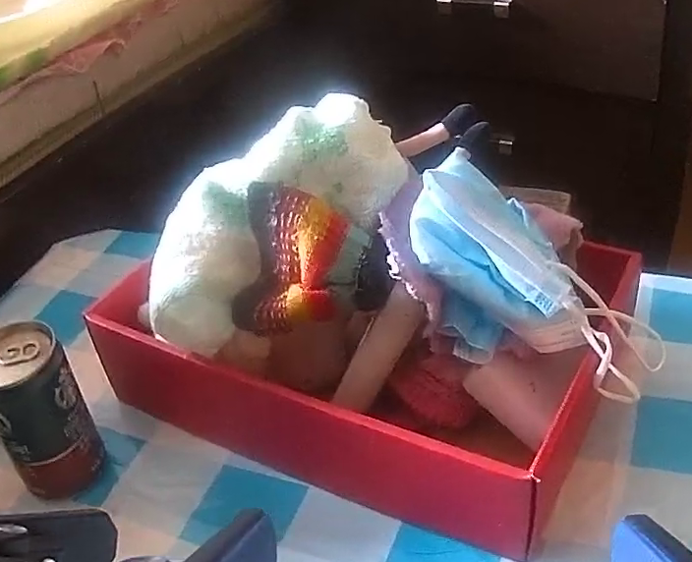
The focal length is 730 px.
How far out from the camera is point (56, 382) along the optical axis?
1.189 ft

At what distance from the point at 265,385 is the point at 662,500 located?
0.214 m

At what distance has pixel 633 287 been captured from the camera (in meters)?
0.402

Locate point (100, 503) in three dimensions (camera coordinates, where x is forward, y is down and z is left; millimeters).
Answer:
(392, 123, 144)

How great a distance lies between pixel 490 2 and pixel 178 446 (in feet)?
2.081

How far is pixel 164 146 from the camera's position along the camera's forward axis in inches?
31.95

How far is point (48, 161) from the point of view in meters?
0.662

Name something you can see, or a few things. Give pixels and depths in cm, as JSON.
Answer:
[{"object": "towel", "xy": [201, 255], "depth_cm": 37.1}, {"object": "box", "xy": [337, 430], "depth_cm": 34.6}]

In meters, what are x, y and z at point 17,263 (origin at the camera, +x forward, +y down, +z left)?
(0.635, -0.022, 0.307)

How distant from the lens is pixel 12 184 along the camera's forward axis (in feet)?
2.070

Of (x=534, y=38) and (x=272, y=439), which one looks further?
(x=534, y=38)

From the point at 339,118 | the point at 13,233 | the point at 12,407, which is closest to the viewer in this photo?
the point at 12,407

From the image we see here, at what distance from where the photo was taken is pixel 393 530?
36.0 cm

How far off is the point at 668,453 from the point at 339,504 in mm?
184

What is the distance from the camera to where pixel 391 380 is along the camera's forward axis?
1.287ft

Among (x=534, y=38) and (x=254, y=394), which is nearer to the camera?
(x=254, y=394)

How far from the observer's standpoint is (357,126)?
15.63 inches

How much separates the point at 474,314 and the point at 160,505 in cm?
20.1
